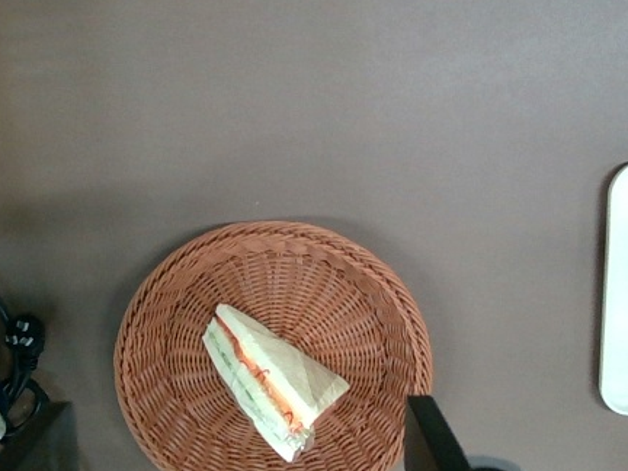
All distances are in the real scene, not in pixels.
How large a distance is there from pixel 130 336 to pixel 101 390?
11.2 centimetres

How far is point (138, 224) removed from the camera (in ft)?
1.779

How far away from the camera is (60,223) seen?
1.776ft

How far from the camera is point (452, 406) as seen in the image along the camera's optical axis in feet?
1.936

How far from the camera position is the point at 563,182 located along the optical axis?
53.8 cm

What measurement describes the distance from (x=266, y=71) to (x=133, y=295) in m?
0.254

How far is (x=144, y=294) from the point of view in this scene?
0.505 meters

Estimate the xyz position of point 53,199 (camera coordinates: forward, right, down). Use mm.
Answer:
(536, -249, -34)

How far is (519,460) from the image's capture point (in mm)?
605

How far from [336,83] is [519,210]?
21.4cm

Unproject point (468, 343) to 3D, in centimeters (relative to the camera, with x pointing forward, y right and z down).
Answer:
(57.4, 15.7, 10.9)

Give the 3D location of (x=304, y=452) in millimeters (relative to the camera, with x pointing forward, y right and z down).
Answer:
(579, -10, 221)

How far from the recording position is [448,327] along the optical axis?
0.571 metres

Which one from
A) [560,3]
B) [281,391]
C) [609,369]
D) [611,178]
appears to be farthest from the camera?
[609,369]

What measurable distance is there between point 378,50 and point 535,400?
0.390 m

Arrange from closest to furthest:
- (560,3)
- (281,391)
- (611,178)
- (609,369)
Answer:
(281,391)
(560,3)
(611,178)
(609,369)

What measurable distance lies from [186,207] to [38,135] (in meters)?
0.152

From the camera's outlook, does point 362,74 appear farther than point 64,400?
No

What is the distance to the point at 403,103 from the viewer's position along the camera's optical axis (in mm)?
520

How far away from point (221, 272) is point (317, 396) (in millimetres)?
147

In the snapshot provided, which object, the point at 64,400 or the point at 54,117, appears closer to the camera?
the point at 54,117

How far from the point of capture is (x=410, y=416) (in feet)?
0.462

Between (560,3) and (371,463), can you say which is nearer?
(560,3)
